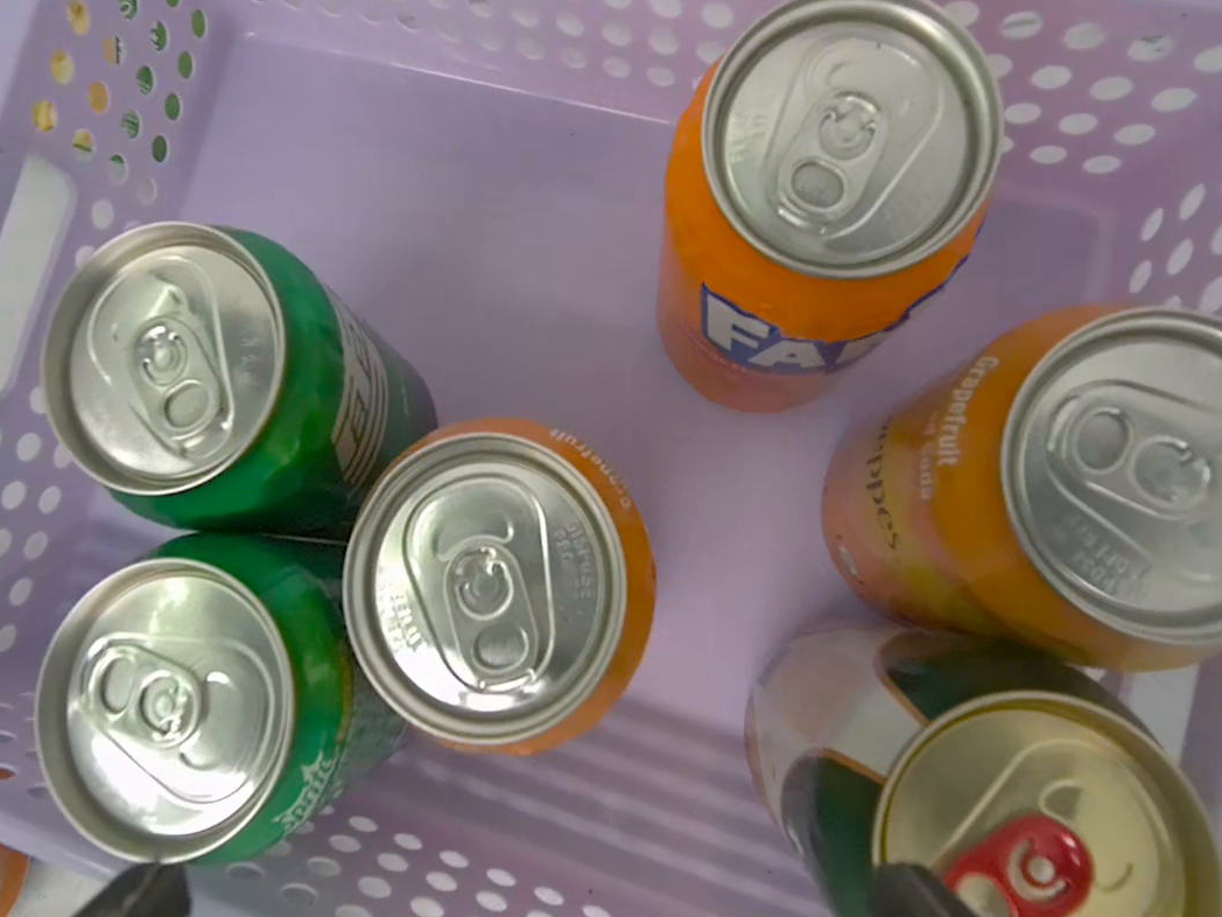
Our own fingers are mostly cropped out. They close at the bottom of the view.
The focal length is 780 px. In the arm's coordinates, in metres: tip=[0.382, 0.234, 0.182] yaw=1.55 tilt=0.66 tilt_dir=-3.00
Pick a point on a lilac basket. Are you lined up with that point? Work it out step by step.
Lilac basket: pixel (359, 48)
Spot straight below the gripper: (595, 727)
Error right in the picture ≈ -0.086 m
Error up in the picture ≈ 0.224 m
Picture right, in the arm's axes = (cos(yaw), sin(yaw)) = (cos(1.55), sin(1.55)) = (0.021, 1.000)
Picture up, in the arm's axes = (-sin(yaw), cos(yaw)) = (-1.000, 0.021)
Move = error right × picture right + error up × picture up = -0.086 × (0.021, 1.000) + 0.224 × (-1.000, 0.021) = (-0.226, -0.081) m
New position = tip + move = (0.382, 0.234) + (-0.226, -0.081) = (0.156, 0.153) m
Distance to move = √((-0.226)² + (-0.081)²) = 0.240 m
Lined up (within 0.02 m)? 0.240 ≥ 0.02, so no
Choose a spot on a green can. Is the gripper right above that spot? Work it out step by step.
Green can: pixel (234, 404)
Spot straight below the gripper: (595, 727)
Error right in the picture ≈ -0.070 m
Error up in the picture ≈ 0.073 m
Picture right, in the arm's axes = (cos(yaw), sin(yaw)) = (cos(1.55), sin(1.55)) = (0.021, 1.000)
Picture up, in the arm's axes = (-sin(yaw), cos(yaw)) = (-1.000, 0.021)
Move = error right × picture right + error up × picture up = -0.070 × (0.021, 1.000) + 0.073 × (-1.000, 0.021) = (-0.074, -0.068) m
New position = tip + move = (0.382, 0.234) + (-0.074, -0.068) = (0.308, 0.166) m
Distance to move = √((-0.074)² + (-0.068)²) = 0.100 m
Lined up (within 0.02 m)? 0.100 ≥ 0.02, so no
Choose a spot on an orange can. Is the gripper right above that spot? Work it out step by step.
Orange can: pixel (833, 160)
Spot straight below the gripper: (595, 727)
Error right in the picture ≈ 0.052 m
Error up in the picture ≈ 0.114 m
Picture right, in the arm's axes = (cos(yaw), sin(yaw)) = (cos(1.55), sin(1.55)) = (0.021, 1.000)
Picture up, in the arm's axes = (-sin(yaw), cos(yaw)) = (-1.000, 0.021)
Move = error right × picture right + error up × picture up = 0.052 × (0.021, 1.000) + 0.114 × (-1.000, 0.021) = (-0.113, 0.054) m
New position = tip + move = (0.382, 0.234) + (-0.113, 0.054) = (0.269, 0.288) m
Distance to move = √((-0.113)² + 0.054²) = 0.125 m
Lined up (within 0.02 m)? 0.125 ≥ 0.02, so no
